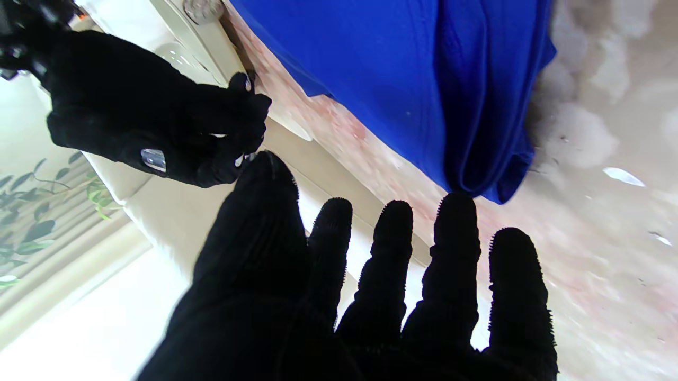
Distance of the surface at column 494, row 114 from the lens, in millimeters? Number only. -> 149
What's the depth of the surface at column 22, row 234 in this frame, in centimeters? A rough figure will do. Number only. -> 55
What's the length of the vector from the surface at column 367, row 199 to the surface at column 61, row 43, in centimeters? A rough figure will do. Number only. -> 46
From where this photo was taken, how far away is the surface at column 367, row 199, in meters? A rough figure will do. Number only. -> 0.56
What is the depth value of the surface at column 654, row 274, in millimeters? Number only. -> 175
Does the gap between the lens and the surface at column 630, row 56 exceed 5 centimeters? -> Yes.
